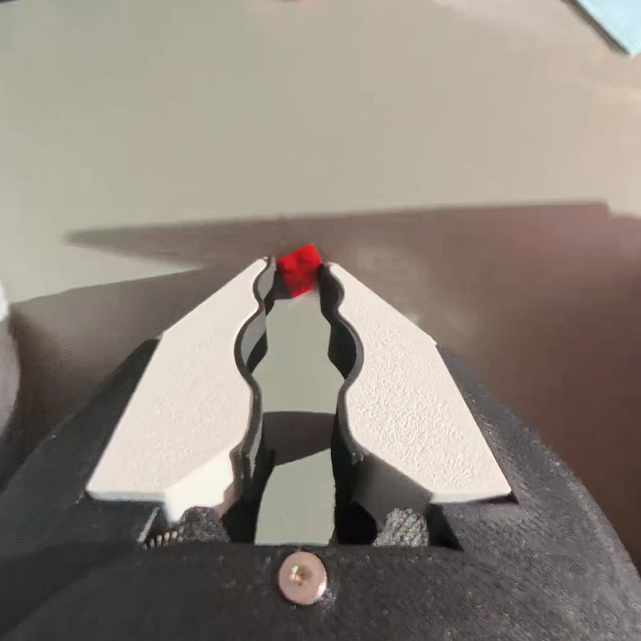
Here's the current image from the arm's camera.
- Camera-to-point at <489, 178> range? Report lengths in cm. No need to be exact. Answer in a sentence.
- I'd estimate 17 cm.
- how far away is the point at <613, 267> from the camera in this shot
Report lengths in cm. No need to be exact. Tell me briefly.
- Maybe 17 cm.
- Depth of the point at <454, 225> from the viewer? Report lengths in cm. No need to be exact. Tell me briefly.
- Close to 16 cm.
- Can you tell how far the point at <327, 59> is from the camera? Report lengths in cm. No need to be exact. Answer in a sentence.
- Its depth is about 17 cm.
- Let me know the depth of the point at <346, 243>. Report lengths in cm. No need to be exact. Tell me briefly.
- Depth: 16 cm.
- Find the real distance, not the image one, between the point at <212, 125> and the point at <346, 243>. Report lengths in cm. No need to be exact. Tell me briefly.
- Close to 7 cm.
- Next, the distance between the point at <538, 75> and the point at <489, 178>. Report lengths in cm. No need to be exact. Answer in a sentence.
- I get 6 cm.
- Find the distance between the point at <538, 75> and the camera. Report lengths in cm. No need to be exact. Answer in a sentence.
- It's roughly 18 cm from the lens.
